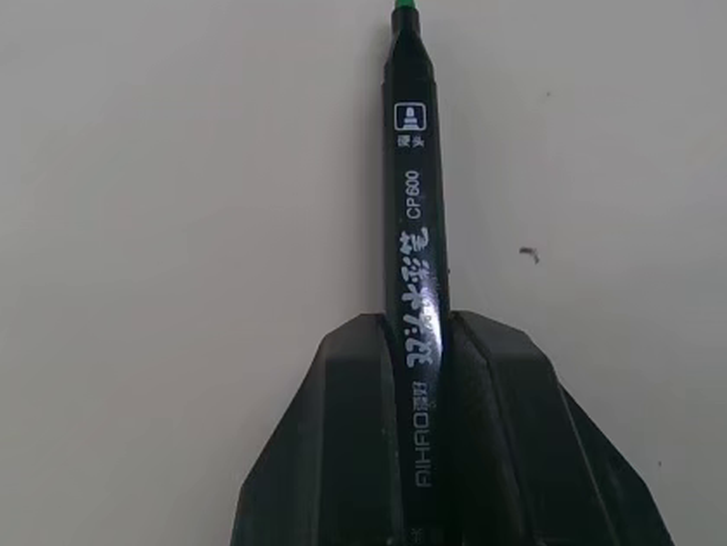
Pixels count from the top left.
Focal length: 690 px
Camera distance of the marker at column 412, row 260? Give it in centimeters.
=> Depth: 9.7 cm.
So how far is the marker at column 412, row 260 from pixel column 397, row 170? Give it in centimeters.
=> Around 1.4 cm, point to point.
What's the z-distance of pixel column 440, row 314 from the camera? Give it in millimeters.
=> I'd say 94 mm.
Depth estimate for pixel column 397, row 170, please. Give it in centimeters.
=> About 10.1 cm.
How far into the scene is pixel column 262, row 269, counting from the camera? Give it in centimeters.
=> It's roughly 11.5 cm from the lens.
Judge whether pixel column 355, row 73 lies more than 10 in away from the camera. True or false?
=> False.
